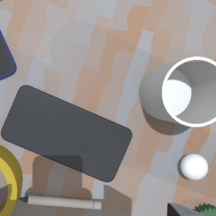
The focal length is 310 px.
Prompt: Suppose you drive the end effector forward by 90 millimeters. Would you still come up short of the ball?
[A] Yes
[B] No
Response: A

Prompt: Suppose you drive the end effector forward by 500 millimeters. Would you still come up short of the phone at (66,134)?
[A] No
[B] Yes
Response: A

Prompt: How far sideways must you move the gripper to be aligned with the ball?
[A] right by 152 millimeters
[B] left by 152 millimeters
Response: A

Prompt: Need the left-right offset of the phone at (66,134) wrt the fingertips.
Response: right by 1 millimeter

